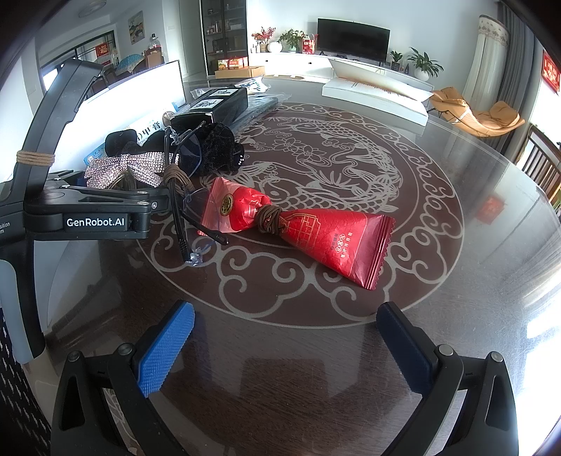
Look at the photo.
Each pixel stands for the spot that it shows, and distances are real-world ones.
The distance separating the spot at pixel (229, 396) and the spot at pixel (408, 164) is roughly 10.5 in.
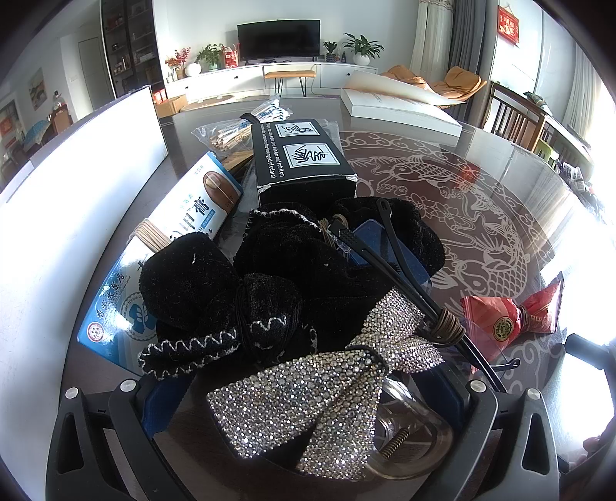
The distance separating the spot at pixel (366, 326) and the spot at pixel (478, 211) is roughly 8.0 in.
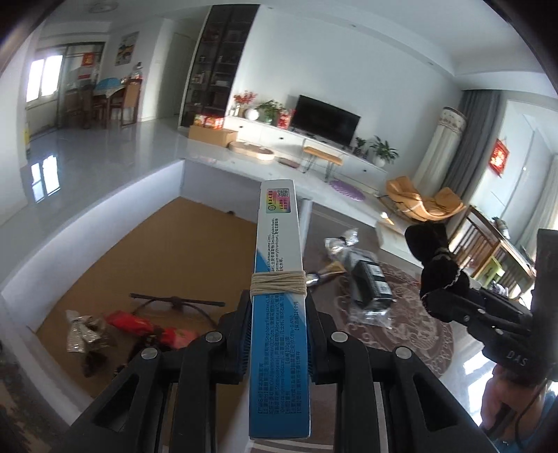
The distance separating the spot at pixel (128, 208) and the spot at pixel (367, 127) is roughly 121.1 in.
